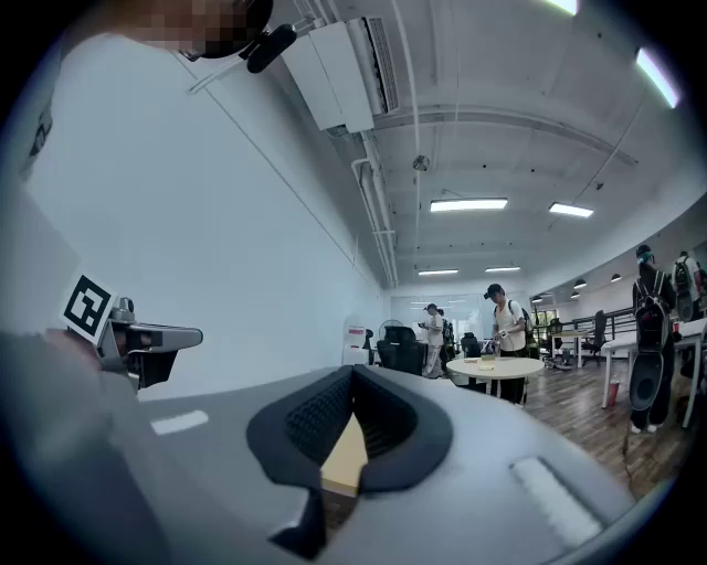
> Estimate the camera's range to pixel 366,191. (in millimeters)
1904 mm, roughly.
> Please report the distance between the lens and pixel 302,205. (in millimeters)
About 1357 mm from the camera.
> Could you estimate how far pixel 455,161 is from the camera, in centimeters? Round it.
208 cm.
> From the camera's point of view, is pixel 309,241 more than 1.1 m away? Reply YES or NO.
YES
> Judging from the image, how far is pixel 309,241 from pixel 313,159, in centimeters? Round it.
Estimated: 97 cm.
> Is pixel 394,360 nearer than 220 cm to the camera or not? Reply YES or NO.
YES
